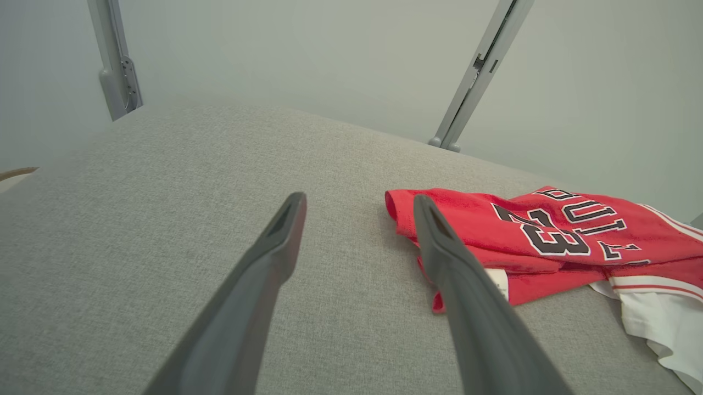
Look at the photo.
Looking at this photo, what's the depth of the jersey at (549, 231)?

29.3 centimeters

distance camera pixel (278, 109)

47.4 centimeters

Estimate the distance from the camera to pixel (153, 18).

70.8 centimeters

I'm wondering how far pixel (489, 86) is from the jersey at (549, 231).

59.7 centimeters

Who's farther from the camera here, pixel (466, 315) or pixel (414, 300)?

pixel (414, 300)

Report the depth value at pixel (489, 86).

75.4 centimeters

